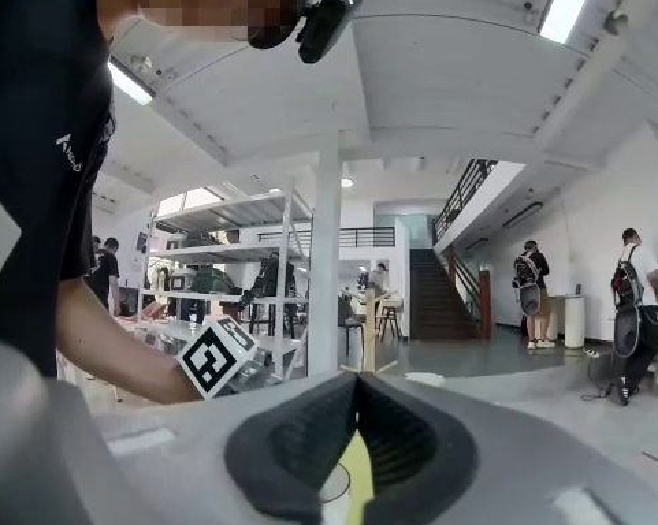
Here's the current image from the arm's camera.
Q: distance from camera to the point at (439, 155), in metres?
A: 2.05 m
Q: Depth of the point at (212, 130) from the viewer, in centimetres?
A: 227 cm
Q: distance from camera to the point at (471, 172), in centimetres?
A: 397 cm
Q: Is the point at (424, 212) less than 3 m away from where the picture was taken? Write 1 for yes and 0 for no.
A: 0
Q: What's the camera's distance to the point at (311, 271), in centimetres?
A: 210 cm
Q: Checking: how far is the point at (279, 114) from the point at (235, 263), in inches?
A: 72 in
